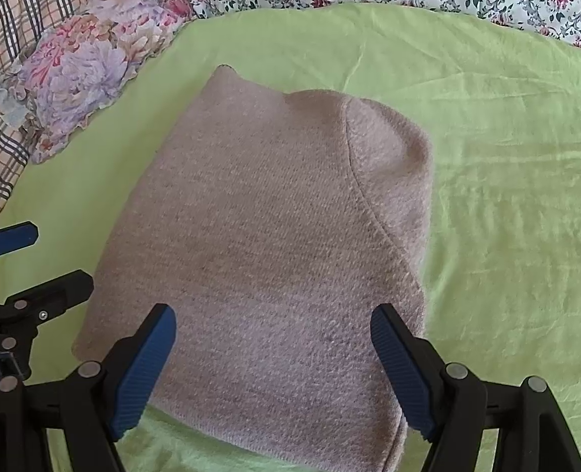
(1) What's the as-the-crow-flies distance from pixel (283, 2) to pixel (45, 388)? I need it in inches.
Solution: 22.4 inches.
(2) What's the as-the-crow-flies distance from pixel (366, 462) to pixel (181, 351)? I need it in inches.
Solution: 4.6 inches.
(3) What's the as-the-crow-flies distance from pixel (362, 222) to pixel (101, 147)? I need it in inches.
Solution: 15.9 inches.
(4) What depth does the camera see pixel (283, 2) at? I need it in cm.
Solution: 41.7 centimeters.
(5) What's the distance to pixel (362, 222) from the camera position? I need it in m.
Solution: 0.180 meters.
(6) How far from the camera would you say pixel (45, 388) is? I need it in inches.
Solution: 2.3 inches.
